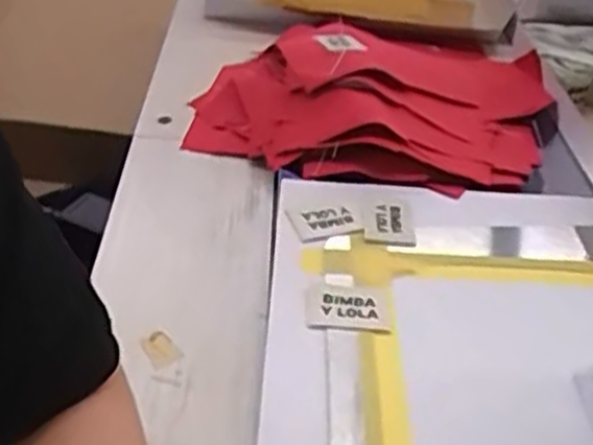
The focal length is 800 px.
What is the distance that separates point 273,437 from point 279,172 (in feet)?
0.726

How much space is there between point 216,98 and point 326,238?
0.690 ft

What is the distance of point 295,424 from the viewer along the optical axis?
1.360 feet

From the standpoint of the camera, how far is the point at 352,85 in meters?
0.588

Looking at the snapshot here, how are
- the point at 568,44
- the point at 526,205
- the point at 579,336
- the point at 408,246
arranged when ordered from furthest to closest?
the point at 568,44 → the point at 526,205 → the point at 408,246 → the point at 579,336

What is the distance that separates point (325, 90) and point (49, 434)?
34.7cm

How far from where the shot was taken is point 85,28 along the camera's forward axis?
1197 millimetres

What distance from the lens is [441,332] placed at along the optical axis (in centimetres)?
47.4

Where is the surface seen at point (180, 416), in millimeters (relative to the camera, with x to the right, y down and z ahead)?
(-63, 105, 437)

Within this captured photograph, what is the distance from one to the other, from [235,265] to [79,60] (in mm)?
795

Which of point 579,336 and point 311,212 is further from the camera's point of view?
point 311,212

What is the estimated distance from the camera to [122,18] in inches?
46.31

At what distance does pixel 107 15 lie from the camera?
118.4cm

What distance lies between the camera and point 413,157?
0.581m

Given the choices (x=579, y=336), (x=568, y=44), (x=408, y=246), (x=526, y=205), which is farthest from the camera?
(x=568, y=44)

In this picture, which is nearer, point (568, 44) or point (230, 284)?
point (230, 284)

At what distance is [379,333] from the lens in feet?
1.507

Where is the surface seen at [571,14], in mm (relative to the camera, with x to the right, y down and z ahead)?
(258, -195, 741)

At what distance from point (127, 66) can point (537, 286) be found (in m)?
0.844

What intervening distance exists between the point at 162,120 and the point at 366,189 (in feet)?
0.631

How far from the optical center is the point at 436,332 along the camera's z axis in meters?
0.475

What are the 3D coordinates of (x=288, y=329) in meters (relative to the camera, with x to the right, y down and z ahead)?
(-0.004, 0.062, 0.464)

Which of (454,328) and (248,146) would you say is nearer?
(454,328)
